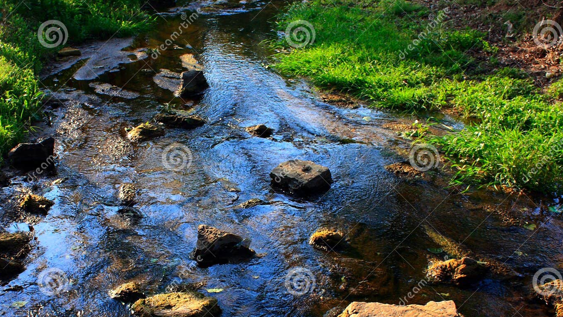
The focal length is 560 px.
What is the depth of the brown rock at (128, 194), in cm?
732.8
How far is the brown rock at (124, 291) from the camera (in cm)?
555.5
